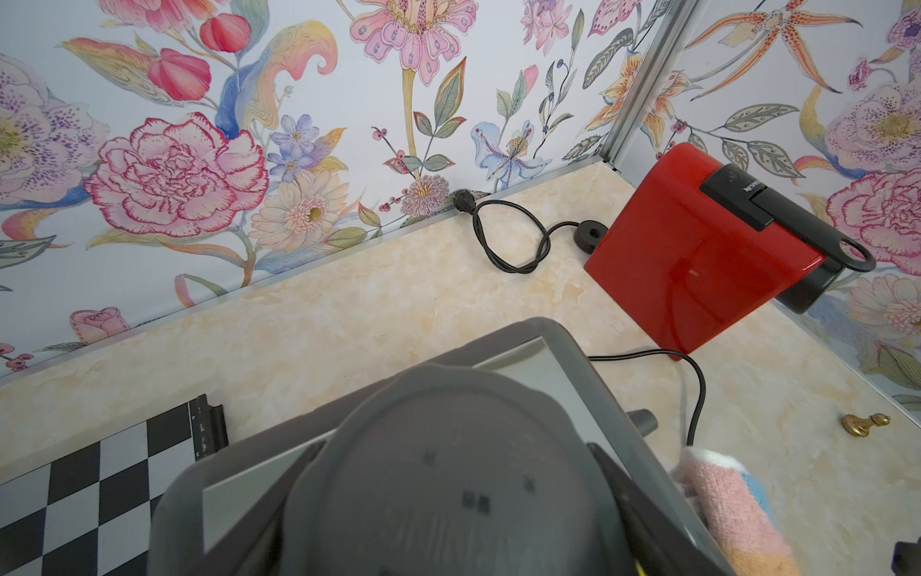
the checkerboard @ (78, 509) distance (gripper tips) ... 0.39 metres
the red coffee machine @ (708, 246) depth estimate ... 0.37 metres
hand lateral shift for the red coffee machine ... right by 0.29 metres
